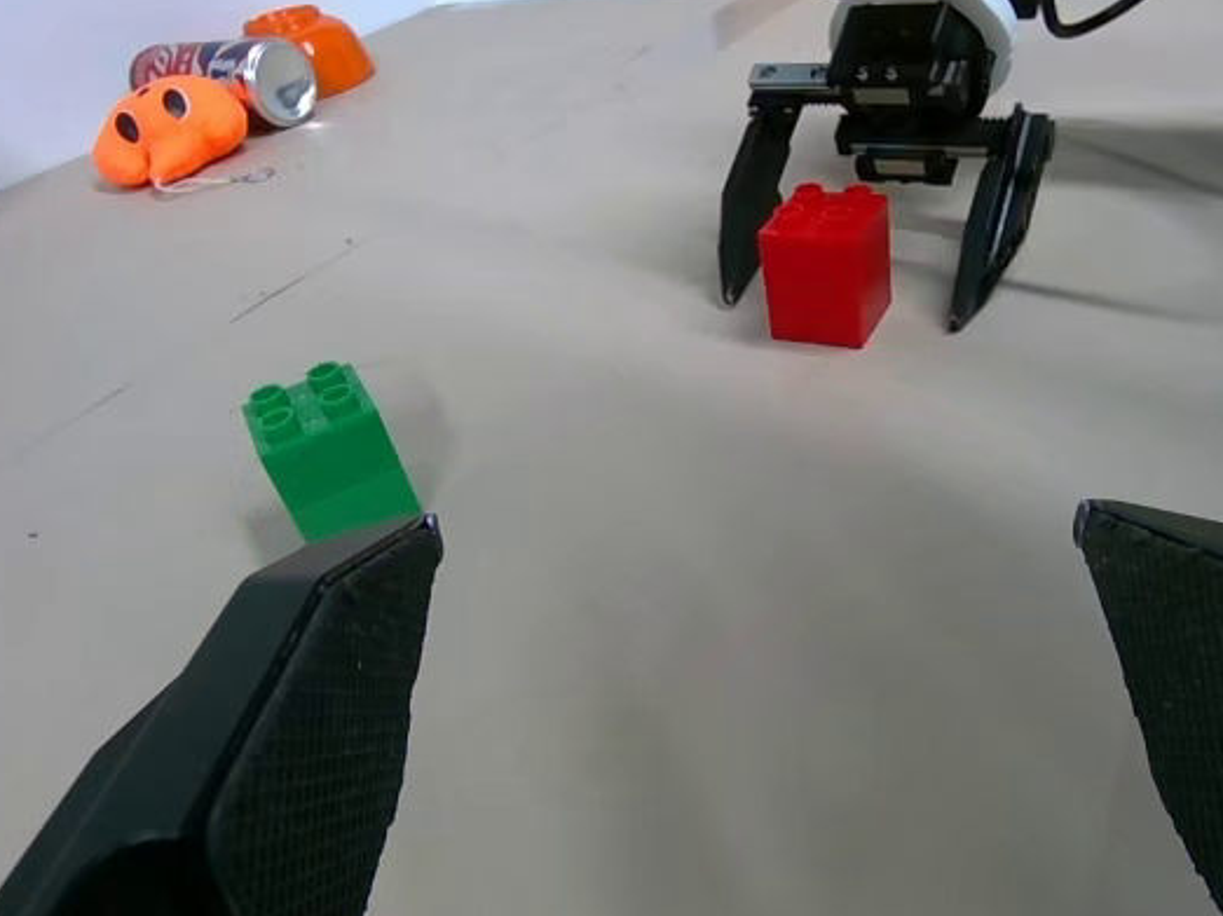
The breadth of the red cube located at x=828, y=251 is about 38 millimeters.
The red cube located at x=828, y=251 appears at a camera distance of 264 millimeters.
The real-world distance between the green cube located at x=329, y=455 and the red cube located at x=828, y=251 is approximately 147 millimeters.
